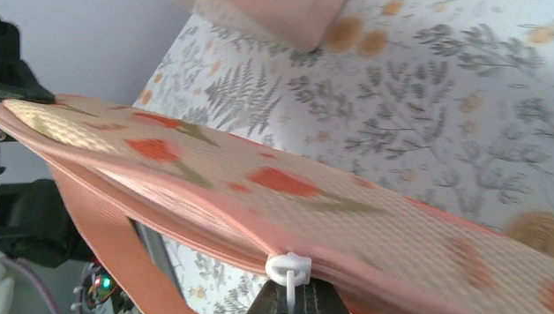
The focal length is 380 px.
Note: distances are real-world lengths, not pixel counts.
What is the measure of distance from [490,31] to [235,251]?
271 mm

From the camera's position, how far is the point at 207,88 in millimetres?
526

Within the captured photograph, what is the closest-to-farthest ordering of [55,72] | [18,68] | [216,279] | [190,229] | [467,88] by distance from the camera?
[190,229] → [18,68] → [467,88] → [216,279] → [55,72]

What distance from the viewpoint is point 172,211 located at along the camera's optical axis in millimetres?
111

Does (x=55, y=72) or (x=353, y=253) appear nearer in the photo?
(x=353, y=253)

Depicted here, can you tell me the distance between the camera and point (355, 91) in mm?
345

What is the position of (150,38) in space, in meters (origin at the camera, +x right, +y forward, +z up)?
(-0.229, 0.698, 0.215)

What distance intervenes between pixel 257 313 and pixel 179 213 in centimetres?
4.7

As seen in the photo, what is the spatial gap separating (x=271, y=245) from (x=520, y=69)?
0.247 m

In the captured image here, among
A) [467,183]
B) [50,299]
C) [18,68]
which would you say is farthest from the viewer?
[50,299]

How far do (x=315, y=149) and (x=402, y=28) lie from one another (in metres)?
0.133

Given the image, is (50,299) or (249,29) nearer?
(249,29)

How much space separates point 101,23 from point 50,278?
436 mm

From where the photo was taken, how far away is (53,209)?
433mm

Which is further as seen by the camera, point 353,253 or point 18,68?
point 18,68

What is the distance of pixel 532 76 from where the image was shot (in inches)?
9.64

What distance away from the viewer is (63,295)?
0.585 m

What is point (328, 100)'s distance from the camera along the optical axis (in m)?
0.364

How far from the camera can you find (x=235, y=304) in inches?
13.90

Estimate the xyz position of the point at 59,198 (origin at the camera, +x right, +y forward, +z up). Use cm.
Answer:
(-24.9, 44.2, -4.8)

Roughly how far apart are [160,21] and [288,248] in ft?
2.268

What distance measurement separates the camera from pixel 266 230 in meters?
0.092

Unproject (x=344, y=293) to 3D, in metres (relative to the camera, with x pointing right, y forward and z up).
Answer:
(0.016, 0.086, -0.031)
